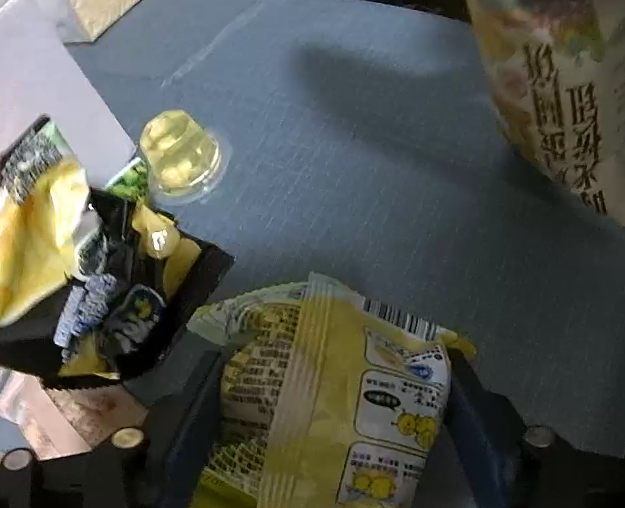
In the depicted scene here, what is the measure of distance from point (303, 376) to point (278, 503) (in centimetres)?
3.2

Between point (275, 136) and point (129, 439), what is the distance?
0.163 m

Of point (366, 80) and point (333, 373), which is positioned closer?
point (333, 373)

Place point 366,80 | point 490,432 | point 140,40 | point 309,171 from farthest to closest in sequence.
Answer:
point 140,40 → point 366,80 → point 309,171 → point 490,432

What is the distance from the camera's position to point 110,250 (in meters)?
0.125

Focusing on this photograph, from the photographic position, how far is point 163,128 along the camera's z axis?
0.579 ft

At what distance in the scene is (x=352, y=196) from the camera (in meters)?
0.177

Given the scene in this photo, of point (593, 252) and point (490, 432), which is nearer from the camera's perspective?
point (490, 432)

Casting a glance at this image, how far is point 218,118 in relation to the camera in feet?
0.704

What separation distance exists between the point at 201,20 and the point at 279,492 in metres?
0.318

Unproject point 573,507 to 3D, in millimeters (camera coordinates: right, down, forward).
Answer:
(44, 44, 49)

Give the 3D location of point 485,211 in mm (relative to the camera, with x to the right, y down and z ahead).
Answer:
(74, -19, 163)

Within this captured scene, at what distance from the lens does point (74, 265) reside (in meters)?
0.112

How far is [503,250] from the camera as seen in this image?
154 mm

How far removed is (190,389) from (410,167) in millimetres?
135

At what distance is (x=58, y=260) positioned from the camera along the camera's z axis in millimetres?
110

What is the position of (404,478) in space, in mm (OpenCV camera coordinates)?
(21, 53, 84)

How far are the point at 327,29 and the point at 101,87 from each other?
0.173 m

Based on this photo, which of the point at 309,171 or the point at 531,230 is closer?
the point at 531,230

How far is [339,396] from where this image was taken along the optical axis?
8.9 cm

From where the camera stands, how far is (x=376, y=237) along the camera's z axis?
16.6 centimetres

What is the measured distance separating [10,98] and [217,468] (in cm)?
16.4

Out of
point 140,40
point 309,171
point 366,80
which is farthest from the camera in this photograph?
point 140,40
